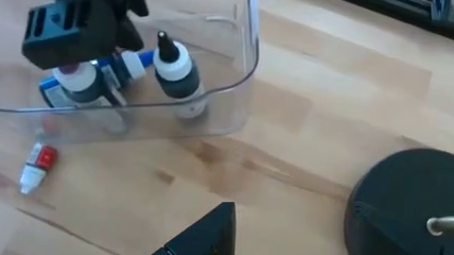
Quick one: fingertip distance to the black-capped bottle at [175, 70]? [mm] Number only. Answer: 228
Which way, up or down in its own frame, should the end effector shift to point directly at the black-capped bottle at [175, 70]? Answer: up
